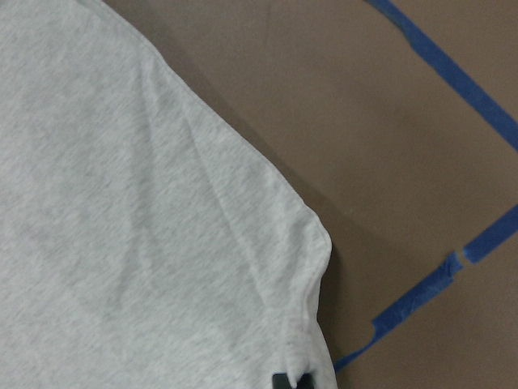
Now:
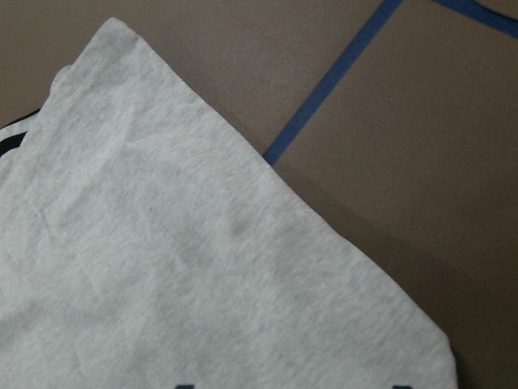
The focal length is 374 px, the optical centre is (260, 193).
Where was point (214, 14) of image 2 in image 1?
out of view
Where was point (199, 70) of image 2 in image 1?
out of view
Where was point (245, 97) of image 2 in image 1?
out of view
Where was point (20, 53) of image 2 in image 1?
out of view
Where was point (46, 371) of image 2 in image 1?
out of view
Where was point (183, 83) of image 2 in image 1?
out of view
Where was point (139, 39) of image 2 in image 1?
out of view
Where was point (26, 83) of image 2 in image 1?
out of view
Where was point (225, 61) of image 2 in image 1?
out of view
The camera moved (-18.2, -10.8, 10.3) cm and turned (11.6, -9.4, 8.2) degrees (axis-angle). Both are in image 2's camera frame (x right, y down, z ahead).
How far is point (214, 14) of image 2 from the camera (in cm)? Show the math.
Match in image 1: out of view, so can't triangulate
Estimated depth ≈ 26.6 cm
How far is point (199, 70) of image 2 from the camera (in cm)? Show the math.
Match in image 1: out of view, so can't triangulate
Estimated depth ≈ 26.2 cm
